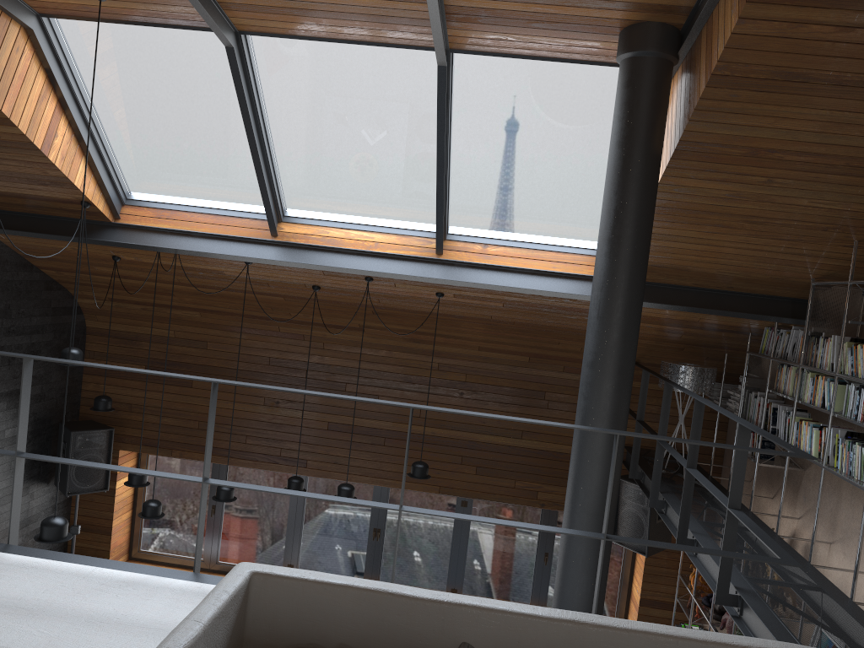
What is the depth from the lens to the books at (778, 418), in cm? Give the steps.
Edge pixels: (780, 404), (780, 436)
Real size parallel to the image plane ~ 24.7 cm
Size in the image = 436 - 404 = 32 px
Focal length ~ 750 px
Distance = focal length * real size / size in the image = 750 * 24.7 / 32 = 578.9 cm
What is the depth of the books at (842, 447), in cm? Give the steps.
Edge pixels: (844, 429), (844, 471)
Real size parallel to the image plane ~ 26.4 cm
Size in the image = 471 - 429 = 42 px
Distance = focal length * real size / size in the image = 750 * 26.4 / 42 = 471.4 cm
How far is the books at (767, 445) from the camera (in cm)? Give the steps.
Edge pixels: (758, 435), (763, 463)
Real size parallel to the image plane ~ 22.3 cm
Size in the image = sqrt((763 - 758)**2 + (463 - 435)**2) = 28 px
Distance = focal length * real size / size in the image = 750 * 22.3 / 28 = 597.3 cm
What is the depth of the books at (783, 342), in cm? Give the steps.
Edge pixels: (784, 329), (778, 358)
Real size parallel to the image plane ~ 22.8 cm
Size in the image = sqrt((784 - 778)**2 + (358 - 329)**2) = 30 px
Distance = focal length * real size / size in the image = 750 * 22.8 / 30 = 570.0 cm
